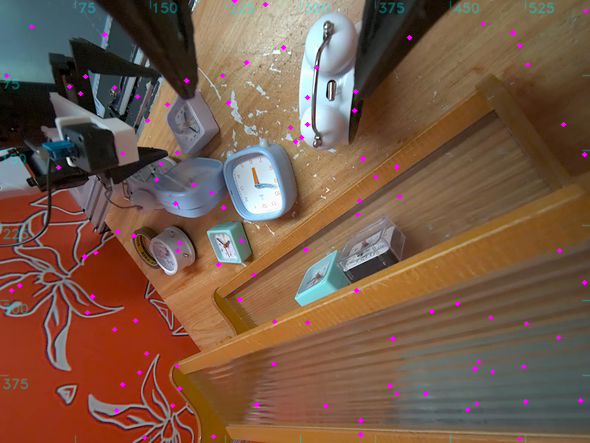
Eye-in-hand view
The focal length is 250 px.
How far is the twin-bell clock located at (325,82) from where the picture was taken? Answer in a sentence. I'd estimate 191 millimeters.
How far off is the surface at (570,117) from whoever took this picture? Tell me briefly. Roughly 208 millimeters.
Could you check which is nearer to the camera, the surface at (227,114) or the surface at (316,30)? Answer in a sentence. The surface at (316,30) is nearer the lens.
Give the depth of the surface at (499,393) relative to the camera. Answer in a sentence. It's 152 millimeters away.
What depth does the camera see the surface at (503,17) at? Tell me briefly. 204 millimeters from the camera.
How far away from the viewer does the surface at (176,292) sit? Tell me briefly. Maybe 617 millimeters.
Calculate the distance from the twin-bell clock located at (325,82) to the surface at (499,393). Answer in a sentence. That's roughly 219 millimeters.
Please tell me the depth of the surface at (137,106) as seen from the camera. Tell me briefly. Estimated at 419 millimeters.
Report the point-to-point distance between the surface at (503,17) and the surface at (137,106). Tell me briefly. Close to 485 millimeters.
